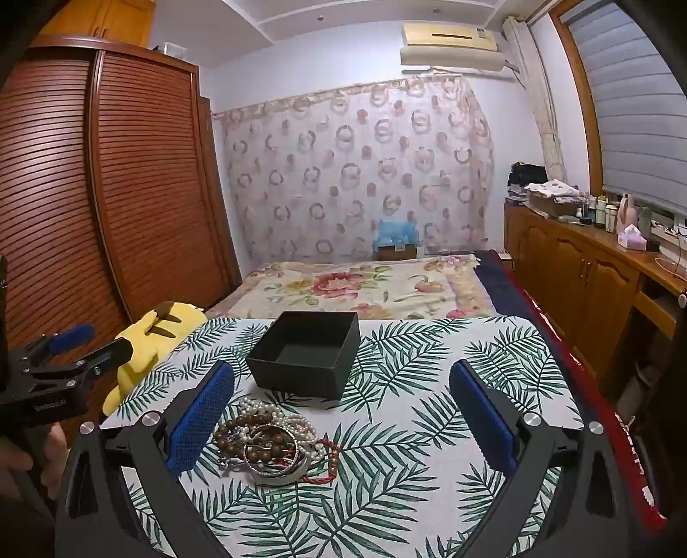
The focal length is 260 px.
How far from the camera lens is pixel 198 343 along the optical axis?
47.8 centimetres

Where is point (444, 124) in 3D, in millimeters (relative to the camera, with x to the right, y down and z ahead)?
(817, -1316, 1696)

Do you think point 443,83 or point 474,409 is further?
point 443,83

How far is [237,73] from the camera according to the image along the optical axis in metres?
1.716

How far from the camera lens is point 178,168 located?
1.026 m

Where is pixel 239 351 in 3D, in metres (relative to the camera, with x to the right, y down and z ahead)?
(-0.185, 0.111, 0.443)

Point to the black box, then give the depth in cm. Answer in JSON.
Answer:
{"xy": [307, 354], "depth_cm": 40.8}

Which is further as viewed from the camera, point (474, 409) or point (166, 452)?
point (474, 409)

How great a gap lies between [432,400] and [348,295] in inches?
37.11

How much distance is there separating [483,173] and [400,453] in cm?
219.7

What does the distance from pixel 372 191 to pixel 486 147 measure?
105.0 centimetres

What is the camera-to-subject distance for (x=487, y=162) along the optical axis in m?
1.737

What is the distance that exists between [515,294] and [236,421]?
1.129 m

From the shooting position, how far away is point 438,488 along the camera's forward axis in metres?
0.184

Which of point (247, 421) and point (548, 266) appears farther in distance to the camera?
point (548, 266)

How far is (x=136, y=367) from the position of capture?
52.0 centimetres

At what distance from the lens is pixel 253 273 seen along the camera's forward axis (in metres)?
1.567

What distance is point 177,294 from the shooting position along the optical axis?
105.8cm
